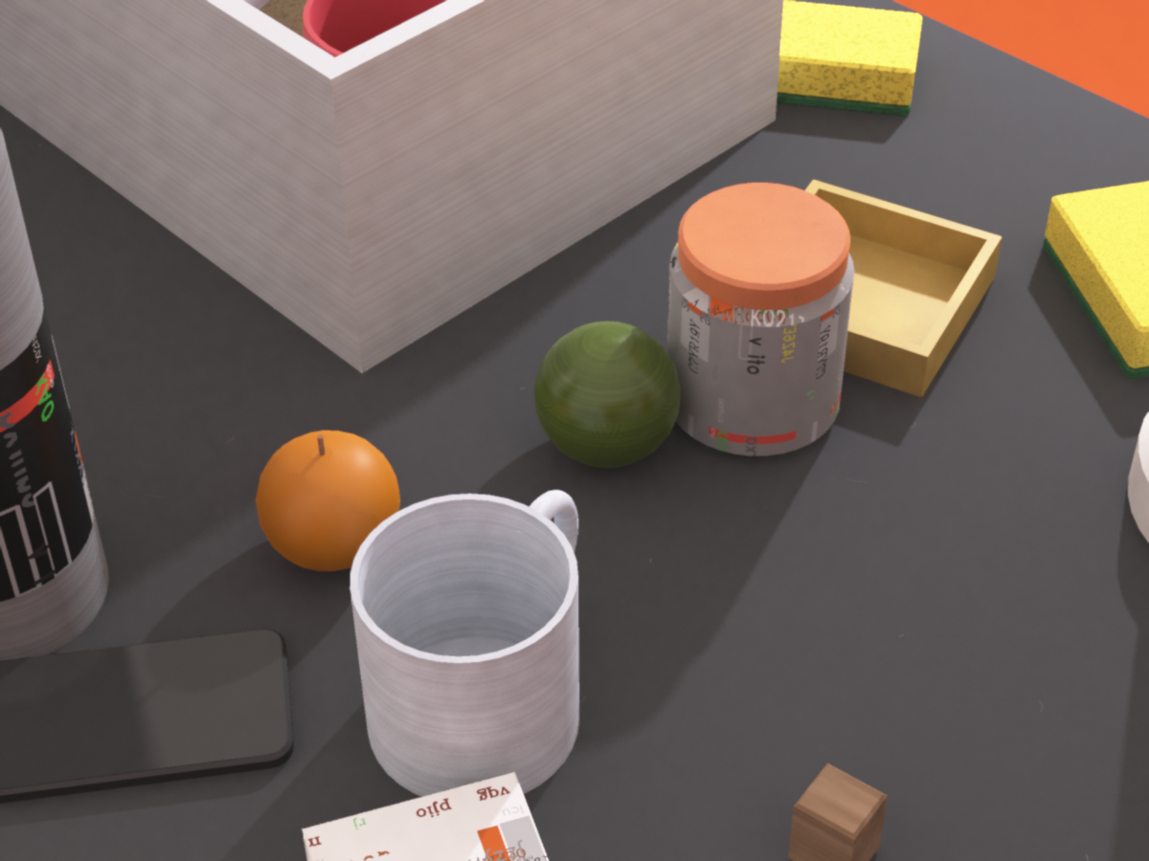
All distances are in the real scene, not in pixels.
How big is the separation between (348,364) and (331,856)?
1.015 ft

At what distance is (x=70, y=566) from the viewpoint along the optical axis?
859 millimetres

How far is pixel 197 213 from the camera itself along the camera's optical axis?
104.9 centimetres

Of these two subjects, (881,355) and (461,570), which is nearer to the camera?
(461,570)

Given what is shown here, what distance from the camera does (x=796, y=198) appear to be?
929 mm

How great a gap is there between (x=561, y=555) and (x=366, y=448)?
0.128m

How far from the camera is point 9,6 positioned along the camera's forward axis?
3.585 ft

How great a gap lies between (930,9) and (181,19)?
6.973 feet

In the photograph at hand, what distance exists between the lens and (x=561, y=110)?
101.0 cm

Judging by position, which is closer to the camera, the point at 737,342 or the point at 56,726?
the point at 56,726

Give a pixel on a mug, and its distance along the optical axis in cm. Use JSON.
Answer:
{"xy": [470, 607], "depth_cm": 86.1}

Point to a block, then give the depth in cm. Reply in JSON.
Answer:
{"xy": [837, 819], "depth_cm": 76.8}

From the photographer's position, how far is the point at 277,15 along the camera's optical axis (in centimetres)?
117.1

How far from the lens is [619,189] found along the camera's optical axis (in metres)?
1.079

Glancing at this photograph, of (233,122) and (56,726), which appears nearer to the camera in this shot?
(56,726)

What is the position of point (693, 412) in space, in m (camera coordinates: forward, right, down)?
(0.949, 0.055, -0.008)

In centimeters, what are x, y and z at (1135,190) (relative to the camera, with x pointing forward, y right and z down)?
(105.0, 28.5, -12.2)

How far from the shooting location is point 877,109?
1.154 metres

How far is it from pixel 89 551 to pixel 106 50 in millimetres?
291
